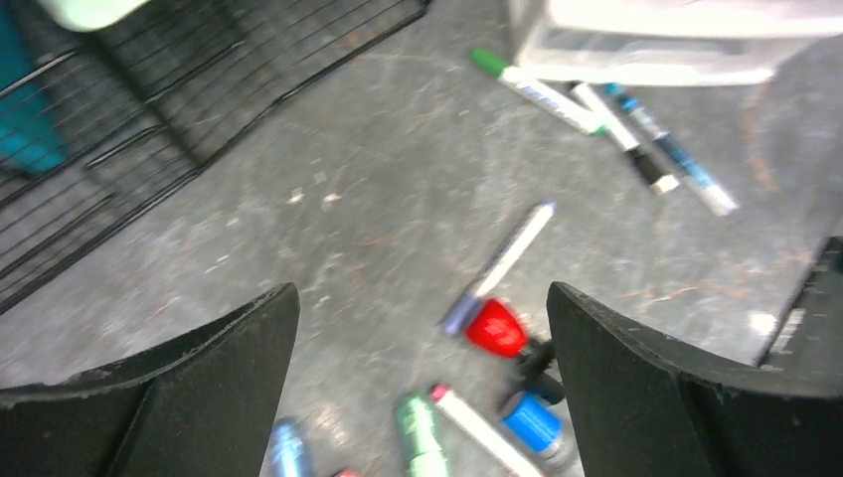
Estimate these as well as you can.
Using column numbers that increase to the right, is the column of the green-tipped marker at pixel <510, 75> the bigger number compared with the white-and-black marker at pixel <662, 183>?
=> No.
If the image is covered over from the bottom upward, is the white marker at pixel <454, 407> hidden before the blue pen at pixel <704, 184>?
=> Yes.
Which of the blue pen at pixel <704, 184> or the green-tipped marker at pixel <510, 75> could be slid right, as the camera sees it, without getting any closer to the other?
=> The blue pen.
Should a rope on the white-and-black marker at pixel <662, 183> be pulled rightwards to centre it in the frame?
=> No.
